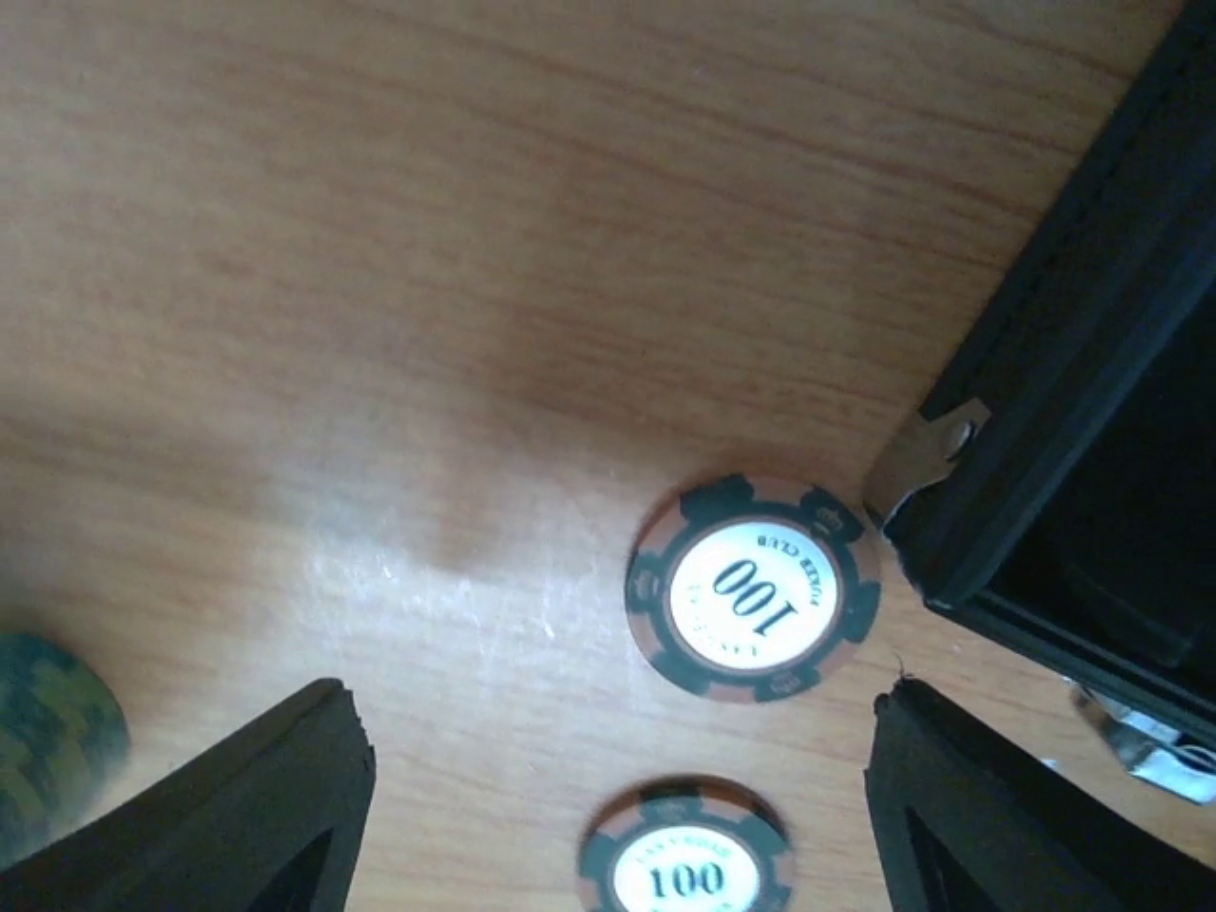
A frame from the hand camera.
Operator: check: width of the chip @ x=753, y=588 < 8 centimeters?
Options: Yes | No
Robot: Yes
